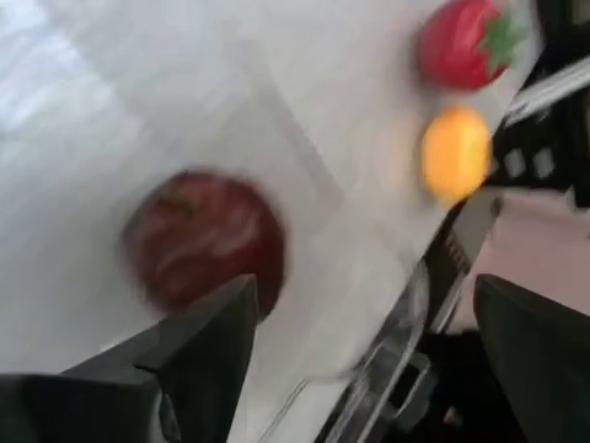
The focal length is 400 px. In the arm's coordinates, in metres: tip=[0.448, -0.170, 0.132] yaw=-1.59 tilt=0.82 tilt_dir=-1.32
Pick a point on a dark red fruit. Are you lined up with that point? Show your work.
Dark red fruit: pixel (205, 240)
Spot straight below the gripper: (238, 258)
Gap right in the picture ≈ -0.009 m
Gap up in the picture ≈ 0.008 m
Picture right, in the arm's axes = (cos(yaw), sin(yaw)) = (cos(-1.59), sin(-1.59)) = (-0.019, -1.000)
Picture up, in the arm's axes = (-sin(yaw), cos(yaw)) = (1.000, -0.019)
Move = gap right · picture right + gap up · picture up = -0.009 · (-0.019, -1.000) + 0.008 · (1.000, -0.019) = (0.008, 0.009) m
Target = tip + move = (0.448, -0.170) + (0.008, 0.009) = (0.456, -0.161) m
Length of the move = √(0.008² + 0.009²) = 0.012 m
Lined up (within 0.02 m)? 0.012 < 0.02, so yes
